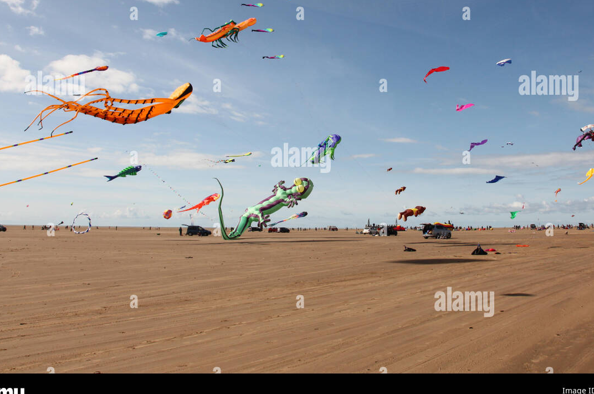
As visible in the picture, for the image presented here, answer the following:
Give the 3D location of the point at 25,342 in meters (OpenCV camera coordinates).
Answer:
(-5.35, 2.86, 7.20)

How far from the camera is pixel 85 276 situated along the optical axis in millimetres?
15462

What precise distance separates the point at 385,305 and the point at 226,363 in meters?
5.70

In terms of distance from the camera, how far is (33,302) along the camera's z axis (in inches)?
420

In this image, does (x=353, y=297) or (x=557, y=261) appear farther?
(x=557, y=261)

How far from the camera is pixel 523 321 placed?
336 inches

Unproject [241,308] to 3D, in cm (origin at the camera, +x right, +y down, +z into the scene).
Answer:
(-156, 312, 1015)

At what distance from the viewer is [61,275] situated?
51.3ft

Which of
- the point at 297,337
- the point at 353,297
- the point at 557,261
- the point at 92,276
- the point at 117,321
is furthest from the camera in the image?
the point at 557,261

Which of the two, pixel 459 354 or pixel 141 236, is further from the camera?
pixel 141 236

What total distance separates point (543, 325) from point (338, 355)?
5182mm

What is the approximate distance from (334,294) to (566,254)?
22.2 metres

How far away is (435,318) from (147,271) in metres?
13.5

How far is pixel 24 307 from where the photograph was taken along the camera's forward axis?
10054 millimetres

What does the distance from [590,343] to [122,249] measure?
1227 inches

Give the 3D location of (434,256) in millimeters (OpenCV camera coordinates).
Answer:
(9650, 4189, 25034)

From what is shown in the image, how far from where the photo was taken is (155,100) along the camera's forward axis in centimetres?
1571

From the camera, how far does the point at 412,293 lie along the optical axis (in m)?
12.2

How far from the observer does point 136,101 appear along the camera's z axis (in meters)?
14.9

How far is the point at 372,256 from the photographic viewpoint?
83.7 ft

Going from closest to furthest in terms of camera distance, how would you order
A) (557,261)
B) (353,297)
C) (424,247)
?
(353,297) < (557,261) < (424,247)

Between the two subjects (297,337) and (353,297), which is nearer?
(297,337)
